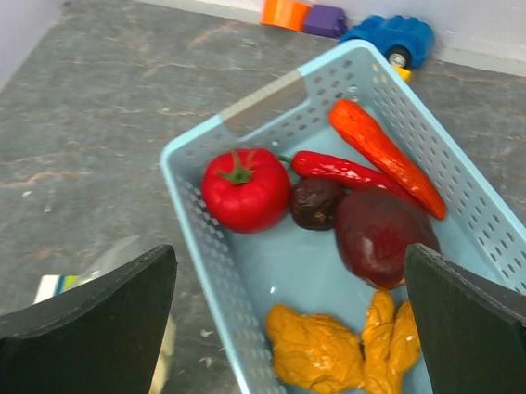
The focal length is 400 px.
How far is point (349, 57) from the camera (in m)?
0.349
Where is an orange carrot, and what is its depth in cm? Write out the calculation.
Location: (354, 123)
Edges: (333, 106), (444, 204)
Span in the image = sqrt((444 - 333)^2 + (204 - 106)^2) = 148 px
Real span: about 13.4 cm
Distance from the camera = focal length * real span / span in the image = 400 * 13.4 / 148 = 36.2 cm
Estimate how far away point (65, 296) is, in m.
0.094
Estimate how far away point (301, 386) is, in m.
0.305
